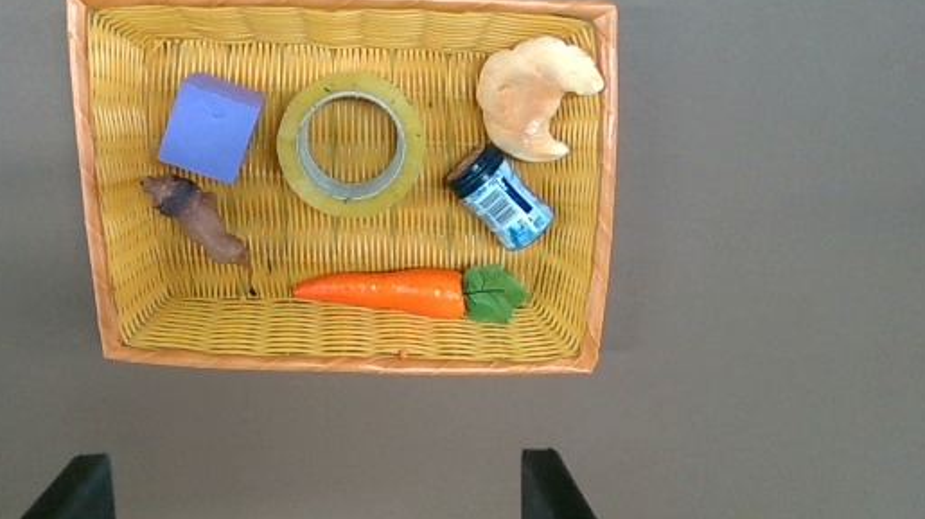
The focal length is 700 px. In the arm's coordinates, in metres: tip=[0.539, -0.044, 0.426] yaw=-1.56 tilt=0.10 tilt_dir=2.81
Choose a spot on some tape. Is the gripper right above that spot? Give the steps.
Tape: pixel (331, 196)
Going straight down, the gripper lands at: (363, 174)
Error right in the picture ≈ -0.024 m
Error up in the picture ≈ -0.009 m
Picture right, in the arm's axes = (cos(yaw), sin(yaw)) = (cos(-1.56), sin(-1.56)) = (0.011, -1.000)
Picture up, in the arm's axes = (-sin(yaw), cos(yaw)) = (1.000, 0.011)
Move = error right × picture right + error up × picture up = -0.024 × (0.011, -1.000) + (-0.009) × (1.000, 0.011) = (-0.009, 0.024) m
Goal = tip + move = (0.539, -0.044) + (-0.009, 0.024) = (0.530, -0.020) m
Length of the move = √((-0.009)² + 0.024²) = 0.026 m
Lined up (within 0.02 m)? 0.026 ≥ 0.02, so no
